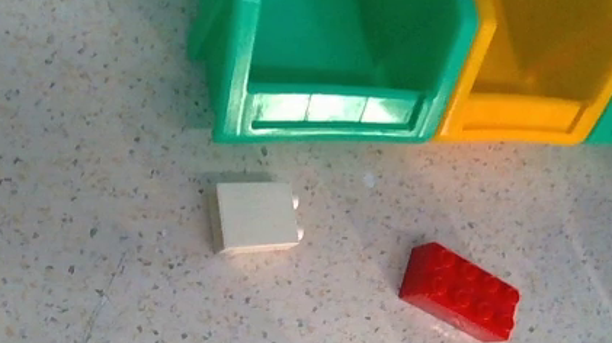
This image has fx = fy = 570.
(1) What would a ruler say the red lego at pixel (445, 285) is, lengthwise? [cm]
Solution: About 6.6 cm.
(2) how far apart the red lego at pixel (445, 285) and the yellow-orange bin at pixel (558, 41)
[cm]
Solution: About 18.3 cm, straight-line.
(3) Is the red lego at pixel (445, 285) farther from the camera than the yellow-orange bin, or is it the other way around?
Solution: The yellow-orange bin is the farther one.
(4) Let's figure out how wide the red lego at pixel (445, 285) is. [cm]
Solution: About 3.3 cm, judging by the image.
